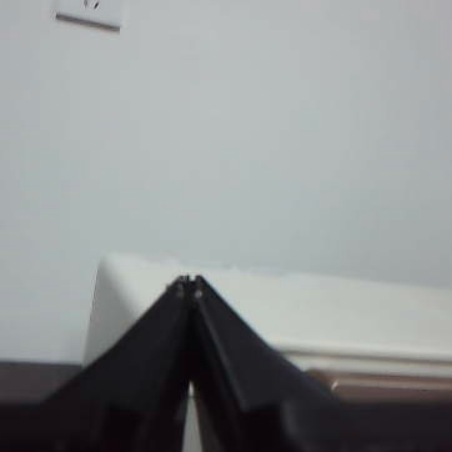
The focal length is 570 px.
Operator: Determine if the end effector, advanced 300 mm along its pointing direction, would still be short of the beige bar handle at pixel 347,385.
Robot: No.
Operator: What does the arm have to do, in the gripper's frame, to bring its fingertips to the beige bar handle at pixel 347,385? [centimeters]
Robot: Right: 7.3 cm, down: 11.3 cm and forward: 11.2 cm.
